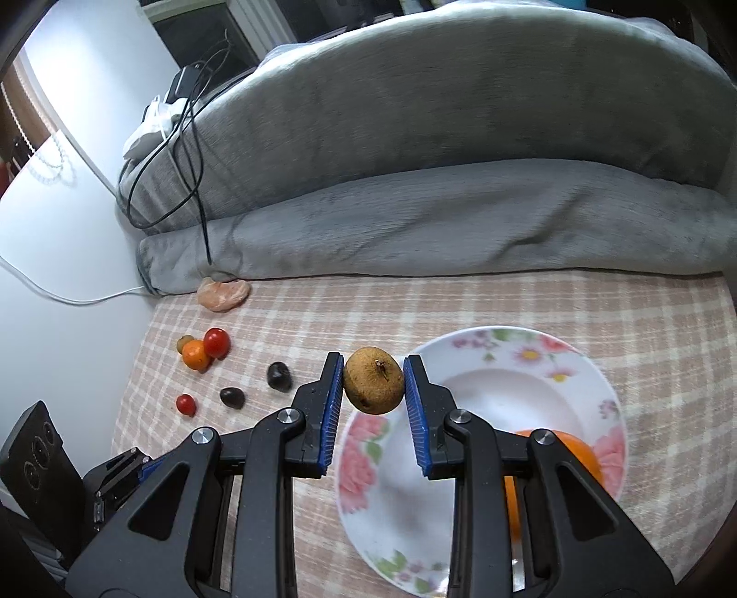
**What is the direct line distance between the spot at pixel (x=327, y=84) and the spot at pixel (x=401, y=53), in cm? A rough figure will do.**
6 cm

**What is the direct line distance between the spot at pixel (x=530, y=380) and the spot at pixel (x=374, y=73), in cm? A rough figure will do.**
23 cm

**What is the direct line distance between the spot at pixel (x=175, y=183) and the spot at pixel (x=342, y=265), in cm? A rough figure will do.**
26 cm

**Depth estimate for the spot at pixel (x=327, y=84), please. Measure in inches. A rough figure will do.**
7 in

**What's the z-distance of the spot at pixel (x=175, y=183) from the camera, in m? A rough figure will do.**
0.29 m

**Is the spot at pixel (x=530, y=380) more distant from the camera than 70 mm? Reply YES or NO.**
YES

